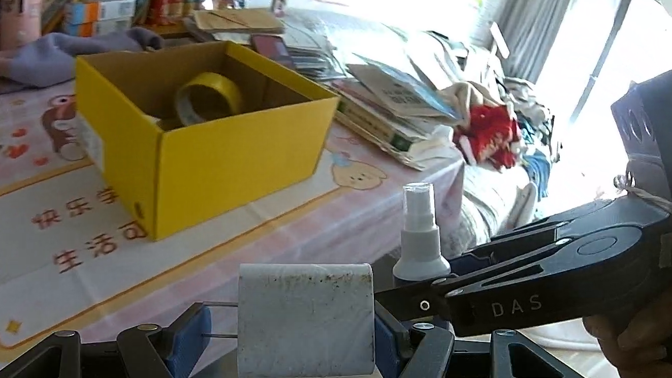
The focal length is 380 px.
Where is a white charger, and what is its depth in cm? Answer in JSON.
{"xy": [306, 319], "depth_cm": 12.4}
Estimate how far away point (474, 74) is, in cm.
215.6
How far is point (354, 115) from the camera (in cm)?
67.5
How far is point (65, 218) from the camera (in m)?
0.34
